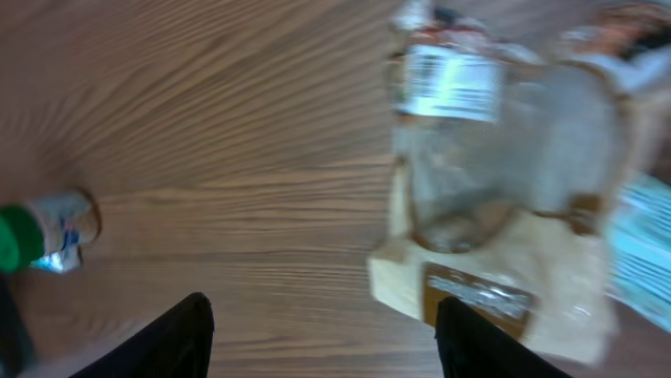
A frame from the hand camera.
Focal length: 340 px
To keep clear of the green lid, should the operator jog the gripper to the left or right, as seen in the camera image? right
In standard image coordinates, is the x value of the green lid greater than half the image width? no
